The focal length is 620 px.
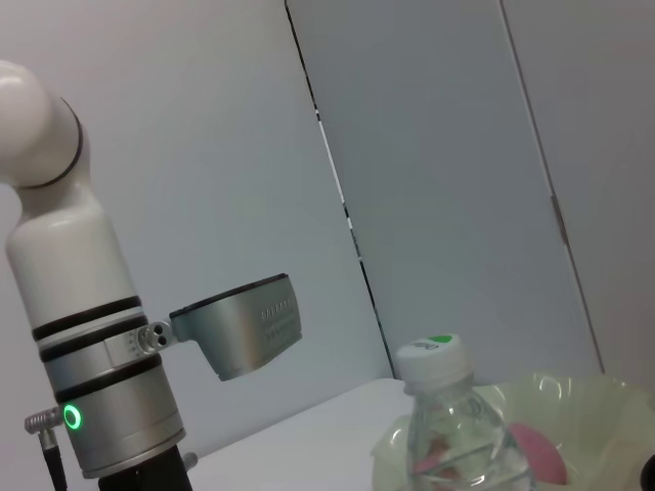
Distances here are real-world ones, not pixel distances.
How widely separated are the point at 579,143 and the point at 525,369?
26.2 centimetres

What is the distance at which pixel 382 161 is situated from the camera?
0.792 metres

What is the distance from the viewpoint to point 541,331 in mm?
625

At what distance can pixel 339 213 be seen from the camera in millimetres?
913

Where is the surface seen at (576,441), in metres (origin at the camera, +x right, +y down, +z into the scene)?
(0.197, 0.159, 0.510)

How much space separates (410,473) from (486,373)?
1.494 ft

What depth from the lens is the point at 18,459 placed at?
0.729 metres

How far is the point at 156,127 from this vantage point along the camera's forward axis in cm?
81.6

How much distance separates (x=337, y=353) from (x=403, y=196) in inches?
10.40

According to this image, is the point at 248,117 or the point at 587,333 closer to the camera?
the point at 587,333

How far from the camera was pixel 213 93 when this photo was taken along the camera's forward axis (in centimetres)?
84.8

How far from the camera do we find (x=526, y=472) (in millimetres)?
286

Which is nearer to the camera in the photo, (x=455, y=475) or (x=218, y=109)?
(x=455, y=475)

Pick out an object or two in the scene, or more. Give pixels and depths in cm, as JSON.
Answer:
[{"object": "peach", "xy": [537, 454], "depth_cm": 44.9}]

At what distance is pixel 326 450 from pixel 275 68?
0.525m

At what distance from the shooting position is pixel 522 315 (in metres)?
0.643

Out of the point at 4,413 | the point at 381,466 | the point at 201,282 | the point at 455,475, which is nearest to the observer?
the point at 455,475

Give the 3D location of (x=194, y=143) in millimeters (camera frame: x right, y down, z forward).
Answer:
(-187, -139, 835)
